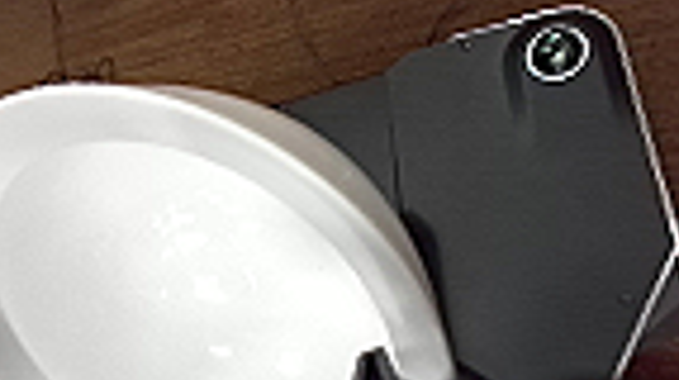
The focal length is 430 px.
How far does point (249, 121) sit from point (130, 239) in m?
0.080

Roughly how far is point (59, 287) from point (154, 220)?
0.152 feet

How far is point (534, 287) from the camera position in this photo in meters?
0.385

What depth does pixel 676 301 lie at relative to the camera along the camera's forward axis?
33.2cm

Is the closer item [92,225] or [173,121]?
[173,121]

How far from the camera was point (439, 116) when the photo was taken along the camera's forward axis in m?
0.454

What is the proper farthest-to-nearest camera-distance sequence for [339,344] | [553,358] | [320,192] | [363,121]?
[363,121] → [553,358] → [339,344] → [320,192]

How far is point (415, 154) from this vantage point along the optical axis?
0.457m

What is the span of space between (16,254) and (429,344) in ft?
0.479

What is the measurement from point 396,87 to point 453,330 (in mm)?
264

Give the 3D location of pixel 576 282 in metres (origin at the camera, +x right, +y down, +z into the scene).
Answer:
(0.203, 0.079, 0.368)

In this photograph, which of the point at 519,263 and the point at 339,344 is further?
the point at 519,263

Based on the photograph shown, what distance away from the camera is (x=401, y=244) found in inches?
4.81

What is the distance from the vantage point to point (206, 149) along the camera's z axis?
11.9cm

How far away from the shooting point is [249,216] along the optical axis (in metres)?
0.144

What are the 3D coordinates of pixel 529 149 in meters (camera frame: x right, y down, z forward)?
(0.181, -0.039, 0.407)

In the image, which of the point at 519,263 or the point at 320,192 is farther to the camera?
the point at 519,263

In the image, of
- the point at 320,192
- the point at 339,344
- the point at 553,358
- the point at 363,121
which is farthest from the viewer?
the point at 363,121

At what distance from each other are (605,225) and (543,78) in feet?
0.483

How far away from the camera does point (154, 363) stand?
171 mm

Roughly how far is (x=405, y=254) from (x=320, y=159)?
3.6cm

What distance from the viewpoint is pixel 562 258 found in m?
0.378

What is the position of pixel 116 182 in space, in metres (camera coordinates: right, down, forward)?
(-0.075, -0.002, 0.144)
